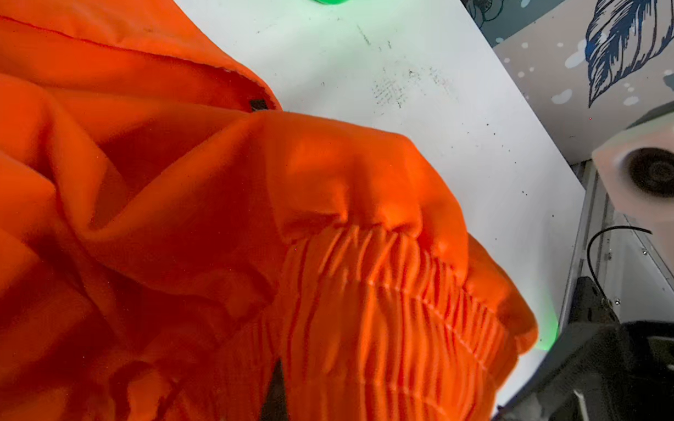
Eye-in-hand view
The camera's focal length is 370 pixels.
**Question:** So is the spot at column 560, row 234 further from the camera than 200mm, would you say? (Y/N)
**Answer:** Y

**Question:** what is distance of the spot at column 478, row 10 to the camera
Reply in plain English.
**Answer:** The distance from the camera to the spot at column 478, row 10 is 546mm.

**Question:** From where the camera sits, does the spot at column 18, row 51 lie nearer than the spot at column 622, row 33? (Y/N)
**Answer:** Y

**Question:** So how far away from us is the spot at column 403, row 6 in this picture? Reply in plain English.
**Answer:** Seen from the camera, the spot at column 403, row 6 lies at a depth of 397mm.

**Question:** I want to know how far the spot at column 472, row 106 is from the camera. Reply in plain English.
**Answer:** From where the picture was taken, the spot at column 472, row 106 is about 430mm away.

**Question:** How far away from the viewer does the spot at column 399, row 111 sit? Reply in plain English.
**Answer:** The depth of the spot at column 399, row 111 is 349mm.

